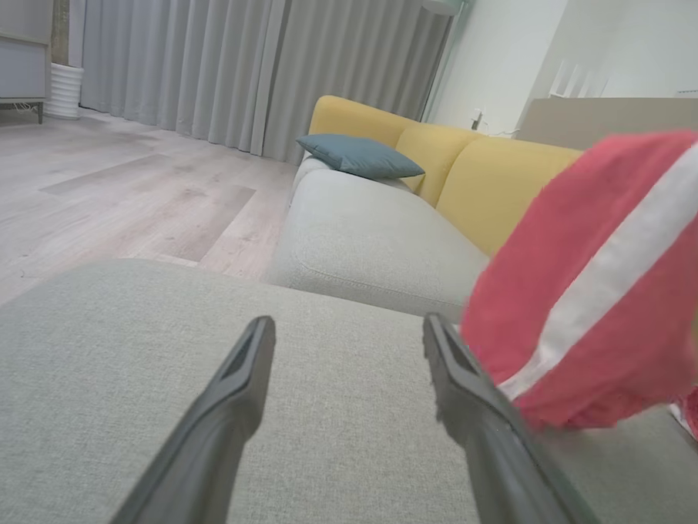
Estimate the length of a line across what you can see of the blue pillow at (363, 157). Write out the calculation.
Real size ≈ 64.3 cm
Endpoints: (297, 139), (422, 173)
Size in the image = √((422 - 297)² + (173 - 139)²) = 130 px
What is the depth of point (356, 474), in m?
0.251
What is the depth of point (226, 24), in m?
3.127
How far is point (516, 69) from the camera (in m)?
1.895
